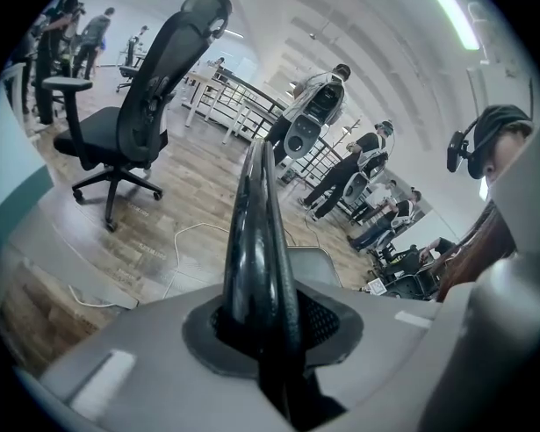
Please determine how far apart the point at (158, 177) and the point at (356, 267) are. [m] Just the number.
2.87

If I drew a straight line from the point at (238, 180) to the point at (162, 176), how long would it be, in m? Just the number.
0.80

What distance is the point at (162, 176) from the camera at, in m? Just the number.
0.89

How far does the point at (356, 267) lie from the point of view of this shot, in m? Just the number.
1.95

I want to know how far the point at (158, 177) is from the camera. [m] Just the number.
0.86

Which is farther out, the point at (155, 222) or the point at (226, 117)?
point at (226, 117)

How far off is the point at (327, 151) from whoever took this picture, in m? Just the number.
2.76

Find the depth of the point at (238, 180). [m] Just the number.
1.49

